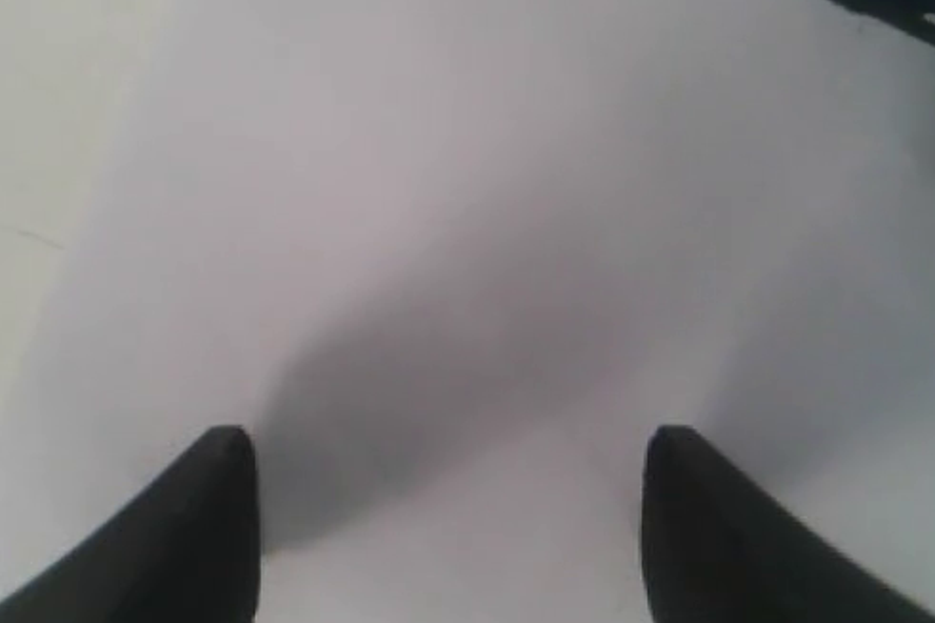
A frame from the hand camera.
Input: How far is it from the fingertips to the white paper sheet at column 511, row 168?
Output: 4.3 centimeters away.
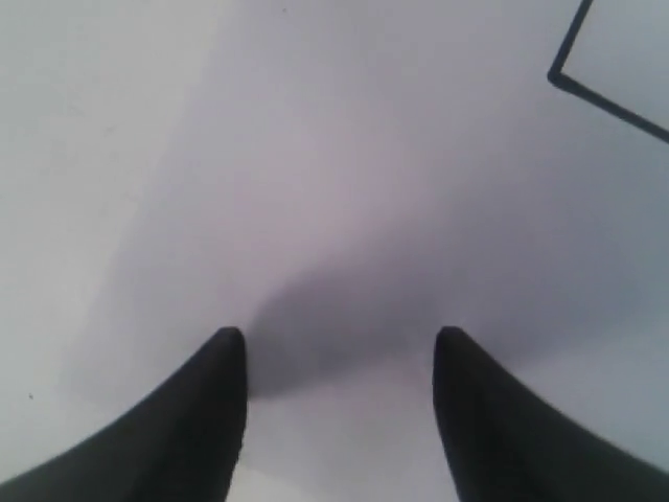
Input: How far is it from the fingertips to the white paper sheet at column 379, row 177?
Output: 4.6 centimeters away.
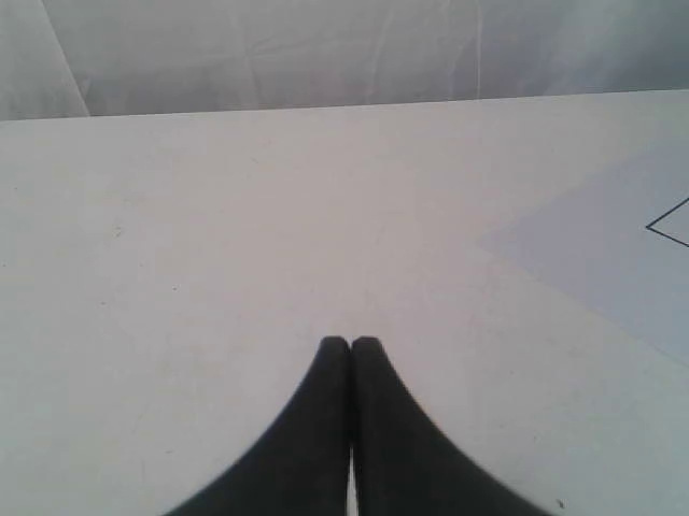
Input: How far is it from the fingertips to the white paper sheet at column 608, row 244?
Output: 36.8 centimeters away.
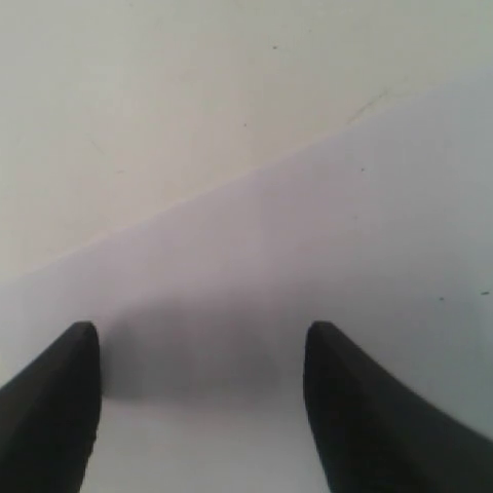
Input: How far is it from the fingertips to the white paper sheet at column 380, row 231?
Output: 6.1 centimeters away.
